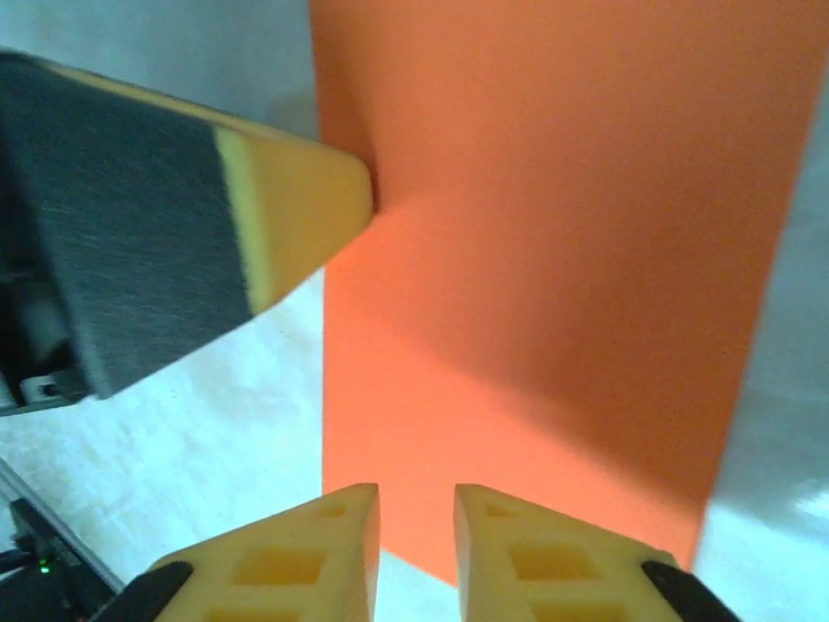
In the wrist camera view, aligning the jaws with the orange sheet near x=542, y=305 takes a move of three centimetres right and three centimetres up.
